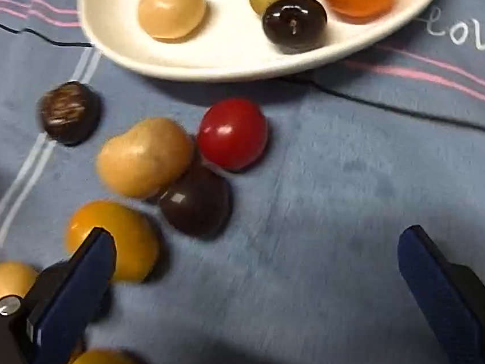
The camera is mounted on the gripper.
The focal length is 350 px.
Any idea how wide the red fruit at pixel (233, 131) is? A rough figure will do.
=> Roughly 3 cm.
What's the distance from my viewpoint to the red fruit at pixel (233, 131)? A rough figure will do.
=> Close to 15 cm.
